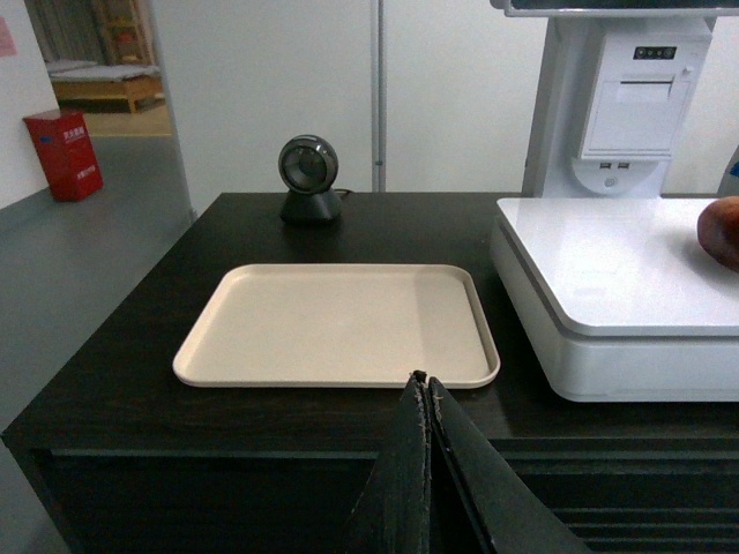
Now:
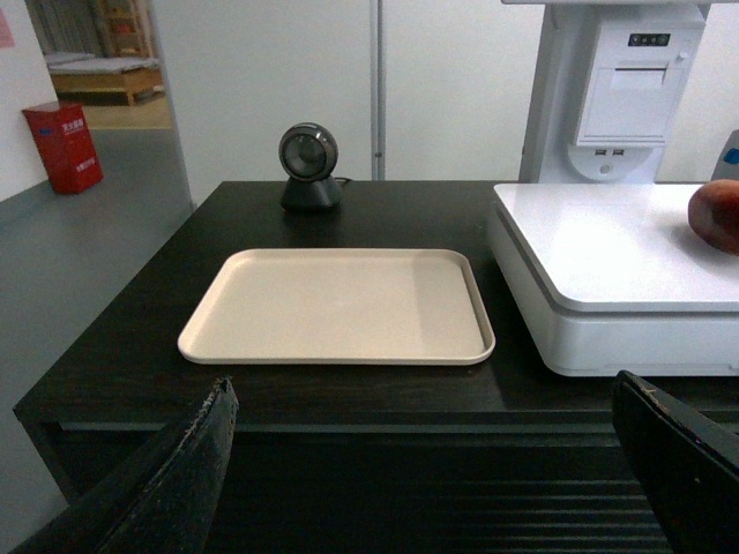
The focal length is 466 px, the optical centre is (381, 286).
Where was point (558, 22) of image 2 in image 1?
[562, 35]
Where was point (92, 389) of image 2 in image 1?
[84, 414]
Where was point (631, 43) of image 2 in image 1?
[636, 56]
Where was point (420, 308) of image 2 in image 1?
[423, 327]
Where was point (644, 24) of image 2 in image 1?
[650, 37]
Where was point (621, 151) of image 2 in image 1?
[626, 165]
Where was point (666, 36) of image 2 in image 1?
[672, 49]
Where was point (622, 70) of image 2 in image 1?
[628, 84]
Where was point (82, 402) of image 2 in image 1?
[73, 427]
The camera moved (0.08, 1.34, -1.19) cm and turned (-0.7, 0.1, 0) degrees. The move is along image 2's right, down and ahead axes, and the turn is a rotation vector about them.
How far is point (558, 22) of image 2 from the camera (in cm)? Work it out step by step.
Match in image 1: (562, 35)
Lens distortion: small
With the camera's turn undone = (562, 35) rotated by (0.7, -0.1, 0) degrees = (562, 28)
Shift in y = 28 − 22 = 6 px, too small to triangulate
Depth by eye ≈ 58.5 cm
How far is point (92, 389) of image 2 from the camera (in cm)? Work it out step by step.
Match in image 1: (84, 414)
Lens distortion: small
With the camera's turn undone = (84, 414) rotated by (0.7, -0.1, 0) degrees = (84, 408)
Shift in y = 408 − 389 = 19 px
Pixels from centre = 408 − 286 = 122 px
Depth = (focal length × move down − pixels from centre × move ahead) ÷ shift = (466 × 1.34 − 122 × (-1.19)) ÷ 19 = (624.44 − (-145.18)) ÷ 19 = 769.62 ÷ 19 = 40.5 cm
